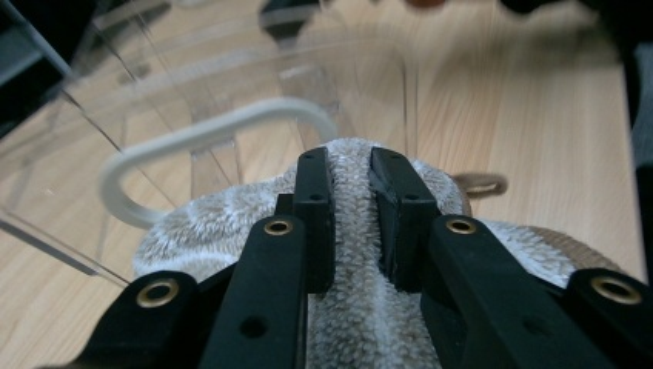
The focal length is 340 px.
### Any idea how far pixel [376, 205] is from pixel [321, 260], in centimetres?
3.0 cm

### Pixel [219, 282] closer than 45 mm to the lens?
nope

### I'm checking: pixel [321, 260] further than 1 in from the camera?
yep

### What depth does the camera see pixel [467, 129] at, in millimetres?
261 mm

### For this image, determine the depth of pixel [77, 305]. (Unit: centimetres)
23.0 cm

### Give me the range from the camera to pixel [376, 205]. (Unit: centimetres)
10.6 cm

